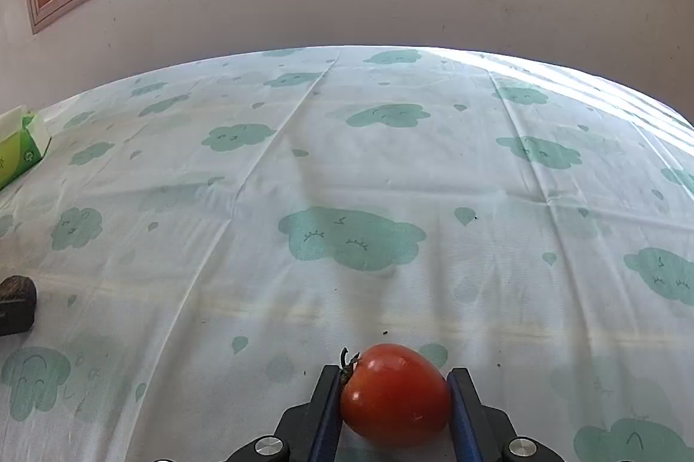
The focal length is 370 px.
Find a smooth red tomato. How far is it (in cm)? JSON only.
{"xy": [395, 395], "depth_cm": 10.0}
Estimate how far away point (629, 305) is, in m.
0.154
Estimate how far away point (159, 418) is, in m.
0.114
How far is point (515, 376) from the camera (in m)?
0.132
